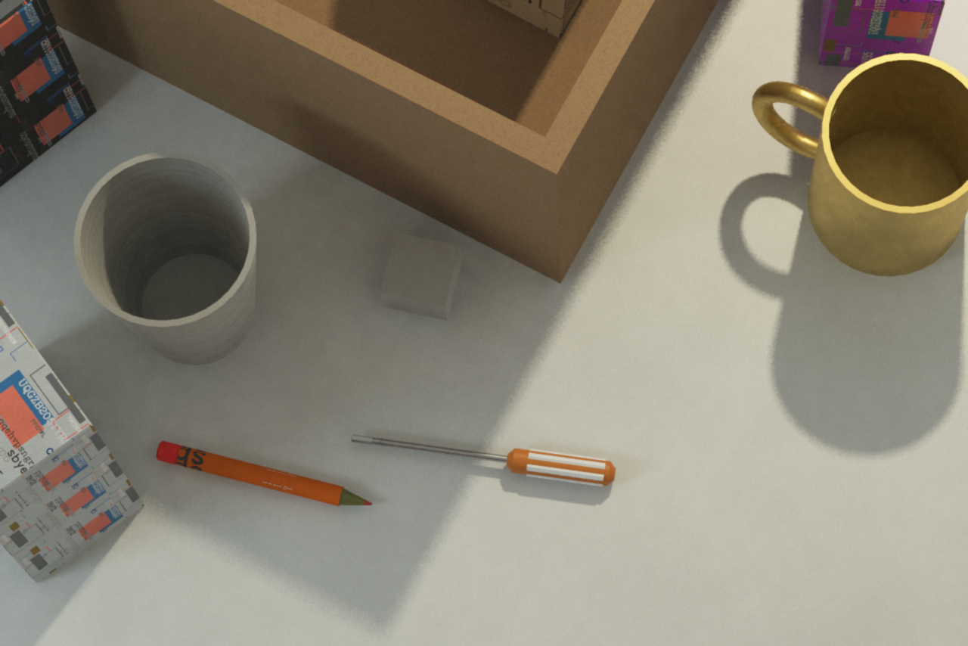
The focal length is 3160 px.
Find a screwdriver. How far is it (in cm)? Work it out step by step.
Location: (522, 461)
Edges: (351, 438), (614, 474)
Apparent size = √((614 − 351)² + (474 − 438)²) = 265 px
Real size ≈ 12.6 cm
Distance from the camera = focal length × real size ÷ apparent size = 3160 × 12.6 ÷ 265 = 150.2 cm
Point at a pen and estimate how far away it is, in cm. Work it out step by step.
Location: (257, 475)
Edges: (157, 449), (372, 504)
Apparent size = √((372 − 157)² + (504 − 449)²) = 222 px
Real size ≈ 10.6 cm
Distance from the camera = focal length × real size ÷ apparent size = 3160 × 10.6 ÷ 222 = 150.9 cm
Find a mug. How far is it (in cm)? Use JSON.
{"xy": [885, 156], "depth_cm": 153.3}
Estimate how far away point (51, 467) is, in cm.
135.8
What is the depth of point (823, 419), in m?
1.504
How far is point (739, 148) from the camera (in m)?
1.541
